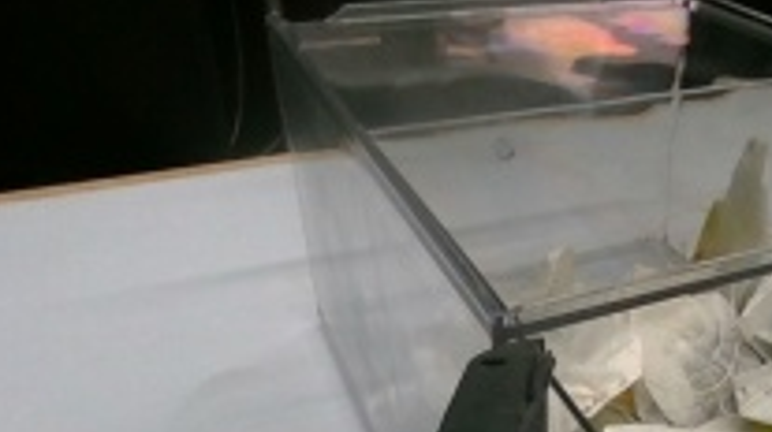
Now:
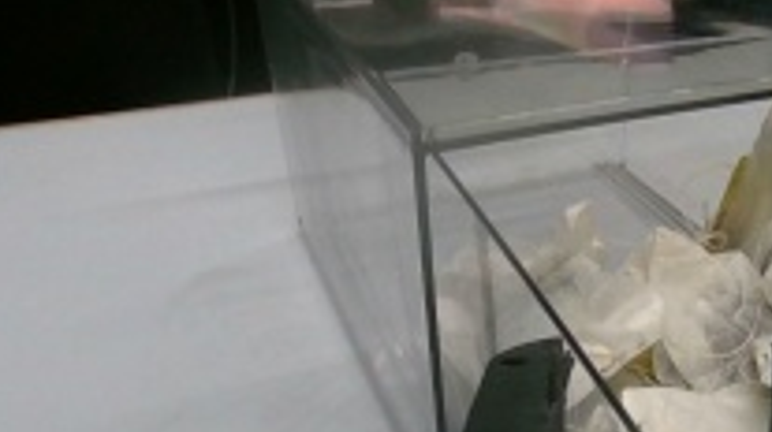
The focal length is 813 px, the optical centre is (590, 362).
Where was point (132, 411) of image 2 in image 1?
out of view
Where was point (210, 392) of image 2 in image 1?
out of view
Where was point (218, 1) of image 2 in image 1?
[225, 38]
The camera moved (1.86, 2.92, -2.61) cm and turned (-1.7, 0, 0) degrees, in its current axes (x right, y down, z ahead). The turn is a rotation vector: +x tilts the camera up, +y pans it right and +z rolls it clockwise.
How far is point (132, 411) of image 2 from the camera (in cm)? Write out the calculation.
Match in image 1: out of view, so can't triangulate
Estimated depth ≈ 24.7 cm
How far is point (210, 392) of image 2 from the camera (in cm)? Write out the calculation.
Match in image 1: out of view, so can't triangulate
Estimated depth ≈ 25.6 cm
